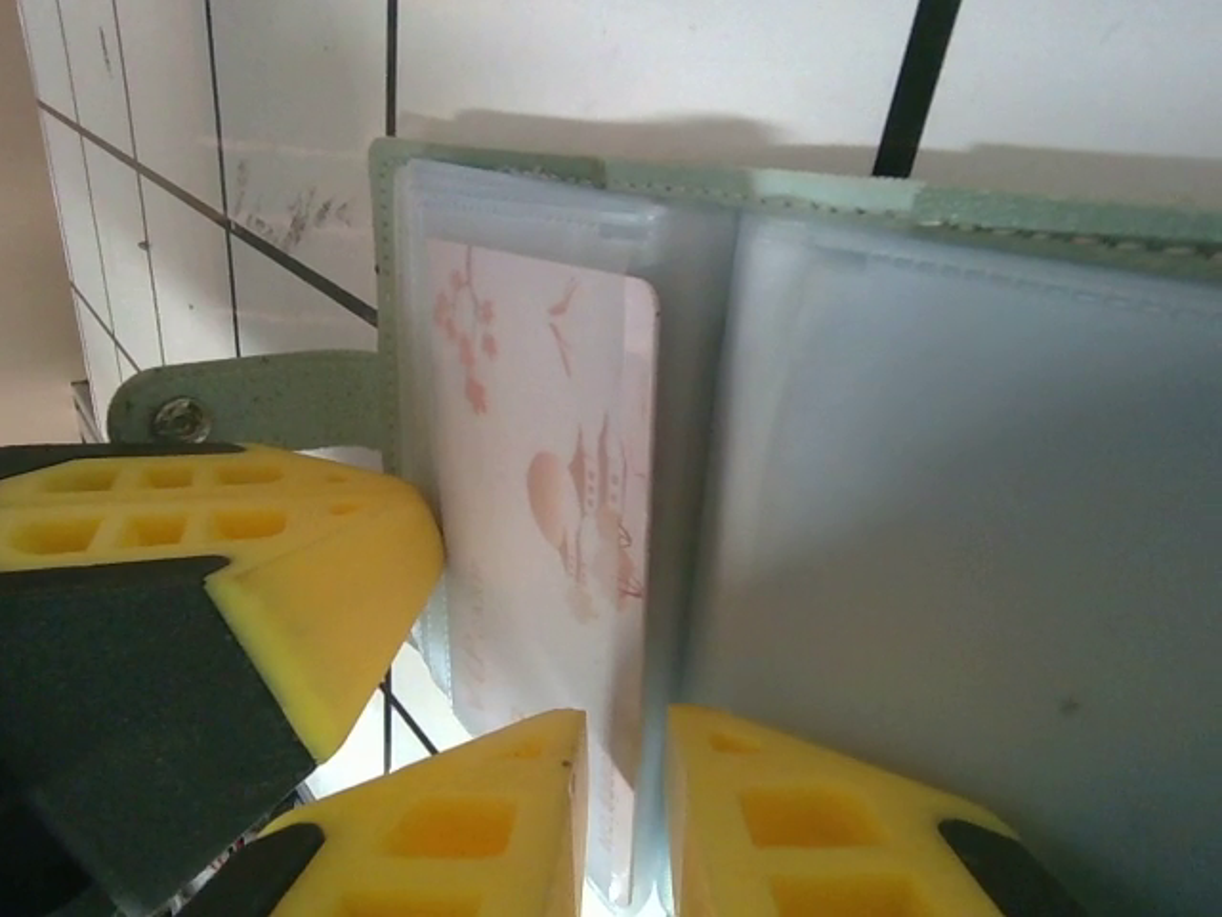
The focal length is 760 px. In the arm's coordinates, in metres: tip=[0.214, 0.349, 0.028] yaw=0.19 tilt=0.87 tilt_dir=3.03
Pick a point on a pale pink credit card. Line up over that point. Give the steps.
Pale pink credit card: at (545, 348)
Spot straight below the gripper: (649, 733)
Offset right in the picture ≈ -0.015 m
Offset up in the picture ≈ 0.048 m
Picture right, in the arm's axes = (cos(yaw), sin(yaw)) = (cos(0.19), sin(0.19)) = (0.982, 0.189)
Picture up, in the arm's axes = (-sin(yaw), cos(yaw)) = (-0.189, 0.982)
Move = offset right · picture right + offset up · picture up = -0.015 · (0.982, 0.189) + 0.048 · (-0.189, 0.982) = (-0.024, 0.044) m
Goal = tip + move = (0.214, 0.349) + (-0.024, 0.044) = (0.190, 0.393) m
Length of the move = √((-0.024)² + 0.044²) = 0.050 m
Lined up before moving (within 0.02 m)? 0.050 ≥ 0.02, so no
